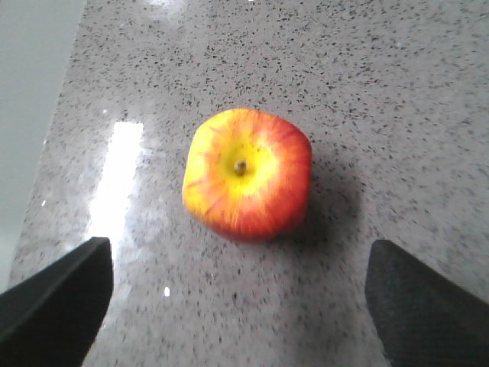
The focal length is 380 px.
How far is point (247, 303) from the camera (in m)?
0.225
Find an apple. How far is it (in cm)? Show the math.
Pixel: (247, 180)
Opposite edges: (237, 240), (259, 111)
Size in pixels = √((259 - 237)² + (240 - 111)²) = 131 px
Real size ≈ 6.4 cm
Depth = focal length · real size / size in pixels = 380 · 6.4 / 131 = 18.6 cm
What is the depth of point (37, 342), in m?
0.075
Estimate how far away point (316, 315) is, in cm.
21.9
